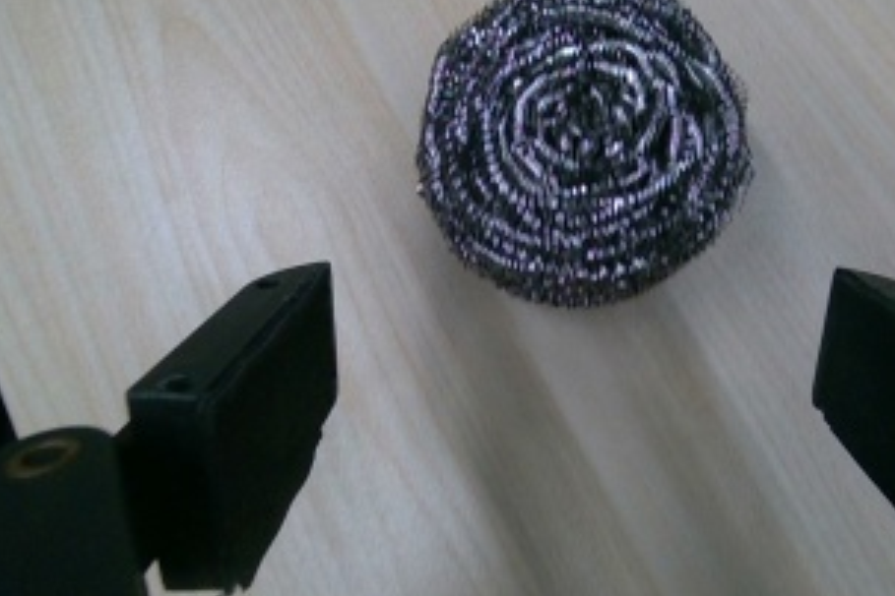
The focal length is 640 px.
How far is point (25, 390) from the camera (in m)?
0.141
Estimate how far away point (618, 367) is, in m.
0.135
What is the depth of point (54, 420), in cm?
14.0
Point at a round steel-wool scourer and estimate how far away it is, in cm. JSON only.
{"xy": [586, 160], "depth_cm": 10.5}
